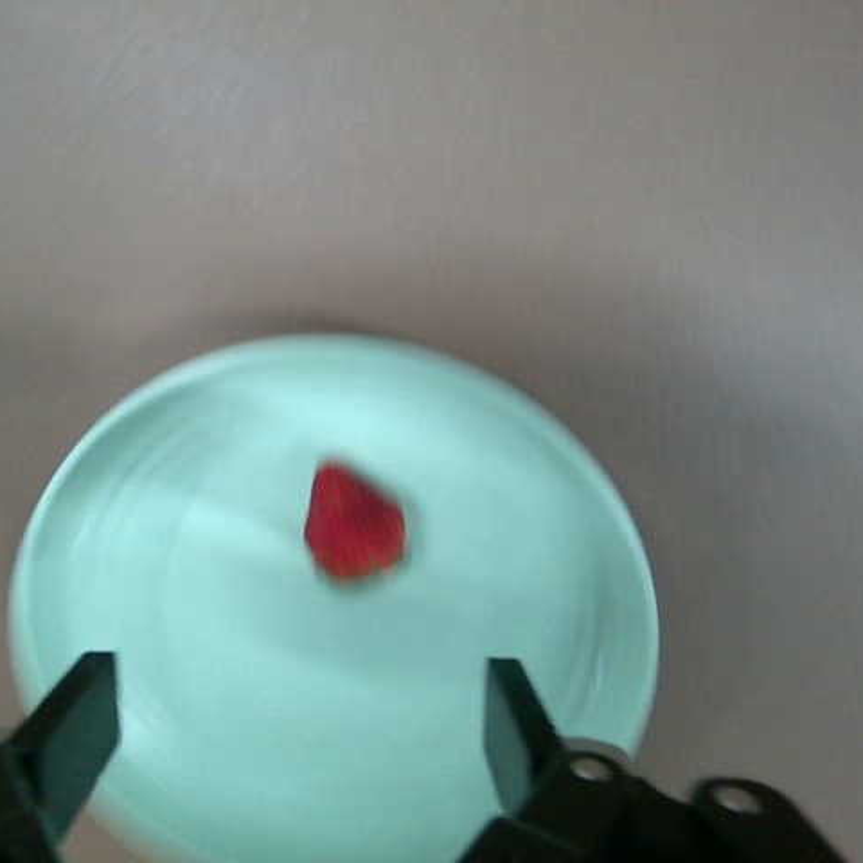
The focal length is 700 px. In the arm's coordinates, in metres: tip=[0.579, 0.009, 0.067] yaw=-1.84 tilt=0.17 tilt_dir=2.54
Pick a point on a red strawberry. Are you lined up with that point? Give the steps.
Red strawberry: pixel (353, 531)
Where the gripper would land: (326, 571)
Gap right in the image ≈ 0.011 m
Gap up in the image ≈ 0.026 m
Image right, in the arm's axes = (cos(yaw), sin(yaw)) = (cos(-1.84), sin(-1.84)) = (-0.266, -0.964)
Image up, in the arm's axes = (-sin(yaw), cos(yaw)) = (0.964, -0.266)
Move = gap right · image right + gap up · image up = 0.011 · (-0.266, -0.964) + 0.026 · (0.964, -0.266) = (0.022, -0.018) m
Target = tip + move = (0.579, 0.009) + (0.022, -0.018) = (0.601, -0.009) m
Length of the move = √(0.022² + (-0.018)²) = 0.028 m
Lined up (within 0.02 m)? 0.028 ≥ 0.02, so no
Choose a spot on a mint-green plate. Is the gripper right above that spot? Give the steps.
Mint-green plate: pixel (301, 714)
Where the gripper would land: (326, 571)
Gap right in the image ≈ -0.011 m
Gap up in the image ≈ -0.057 m
Image right, in the arm's axes = (cos(yaw), sin(yaw)) = (cos(-1.84), sin(-1.84)) = (-0.266, -0.964)
Image up, in the arm's axes = (-sin(yaw), cos(yaw)) = (0.964, -0.266)
Move = gap right · image right + gap up · image up = -0.011 · (-0.266, -0.964) + (-0.057) · (0.964, -0.266) = (-0.052, 0.026) m
Target = tip + move = (0.579, 0.009) + (-0.052, 0.026) = (0.527, 0.035) m
Length of the move = √((-0.052)² + 0.026²) = 0.058 m
Lined up (within 0.02 m)? 0.058 ≥ 0.02, so no
